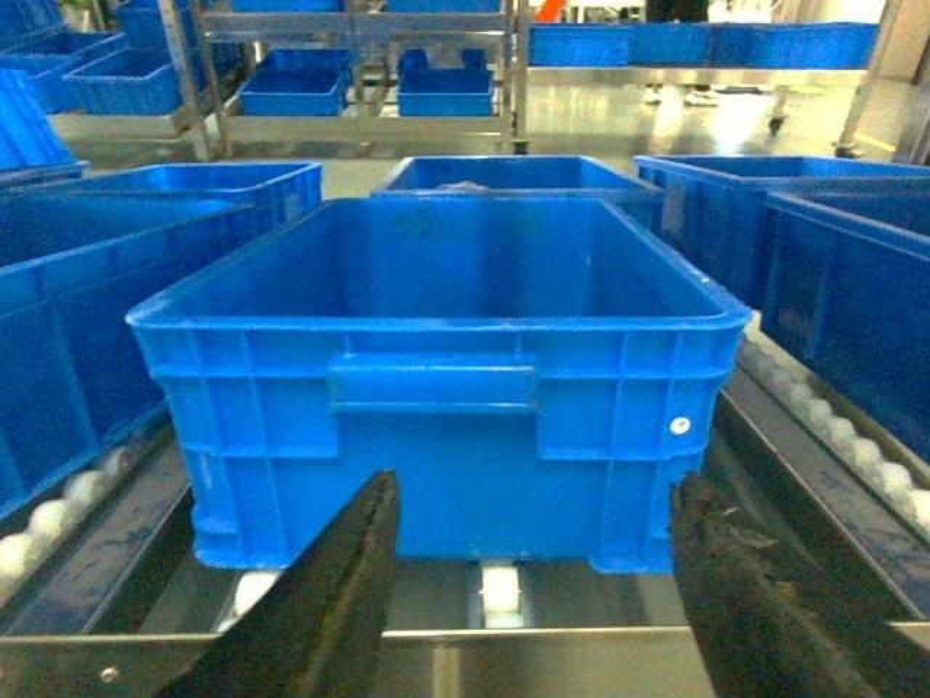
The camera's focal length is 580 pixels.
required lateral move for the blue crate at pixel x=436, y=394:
left
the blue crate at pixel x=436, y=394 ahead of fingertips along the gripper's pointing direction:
6.2 inches
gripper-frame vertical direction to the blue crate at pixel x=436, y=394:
down
